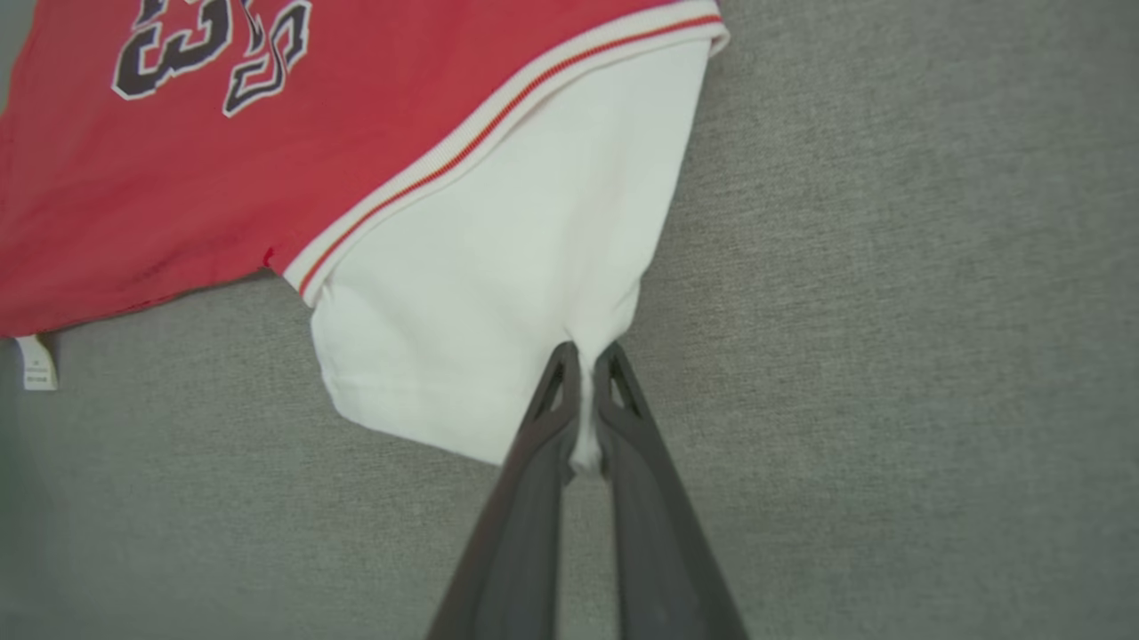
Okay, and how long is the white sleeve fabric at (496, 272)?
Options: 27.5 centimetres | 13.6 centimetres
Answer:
13.6 centimetres
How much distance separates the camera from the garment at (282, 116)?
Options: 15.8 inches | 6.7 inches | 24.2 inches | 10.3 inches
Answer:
6.7 inches
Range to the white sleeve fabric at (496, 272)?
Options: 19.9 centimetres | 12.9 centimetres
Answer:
12.9 centimetres
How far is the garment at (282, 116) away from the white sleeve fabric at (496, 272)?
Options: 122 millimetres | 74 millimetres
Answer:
122 millimetres
